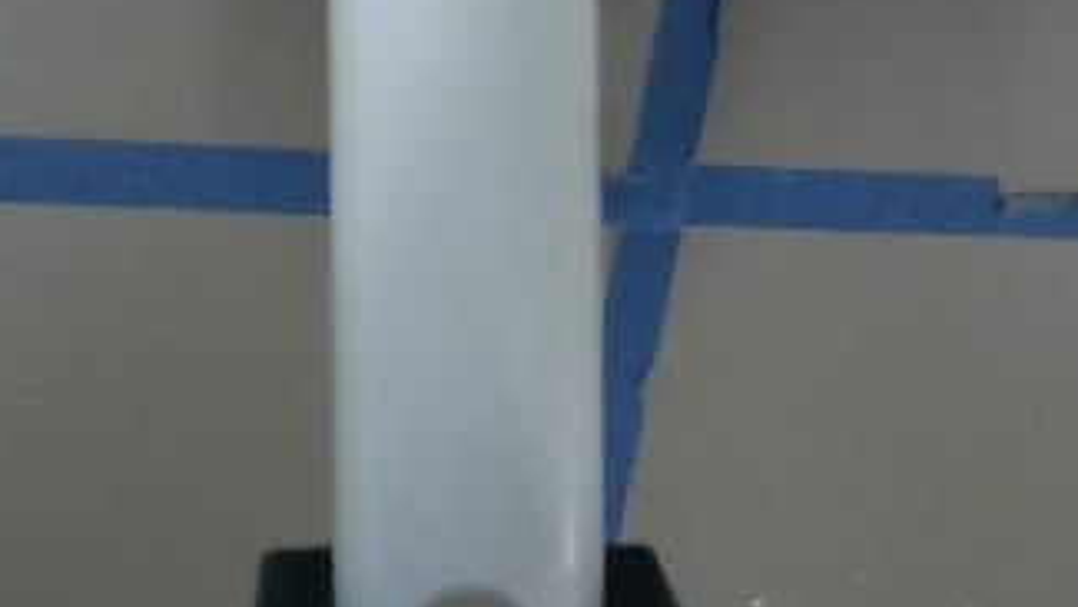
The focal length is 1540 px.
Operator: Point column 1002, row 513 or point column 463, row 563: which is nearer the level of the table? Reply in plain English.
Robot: The one that's lower is point column 1002, row 513.
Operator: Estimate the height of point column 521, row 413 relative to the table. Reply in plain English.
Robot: Point column 521, row 413 is 8.2 cm above the table.
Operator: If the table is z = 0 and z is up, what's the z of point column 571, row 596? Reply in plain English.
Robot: Point column 571, row 596 is 8.7 cm above the table.
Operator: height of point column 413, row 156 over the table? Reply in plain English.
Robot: Measured up from the table, point column 413, row 156 is at 7.4 cm.
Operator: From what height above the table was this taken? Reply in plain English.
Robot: The lens's height over the table is 19.5 cm.
